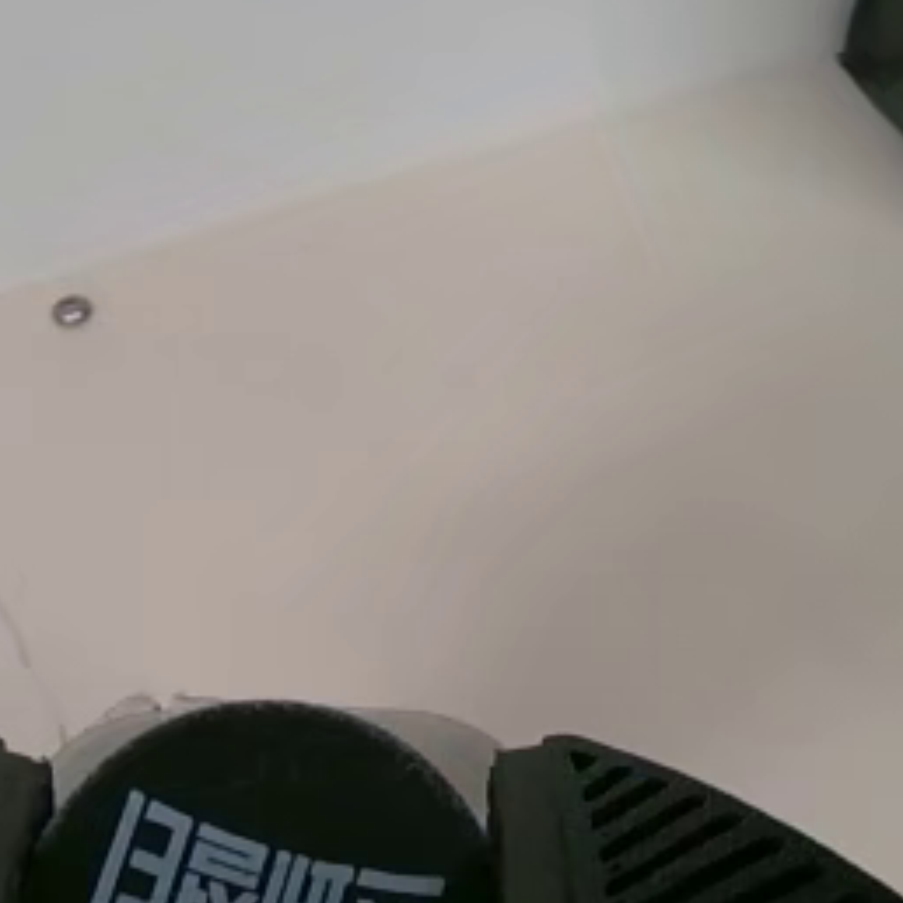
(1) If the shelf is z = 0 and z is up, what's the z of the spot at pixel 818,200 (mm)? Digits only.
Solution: 0
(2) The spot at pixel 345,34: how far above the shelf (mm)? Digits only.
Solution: 64
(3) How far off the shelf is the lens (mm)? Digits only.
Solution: 368
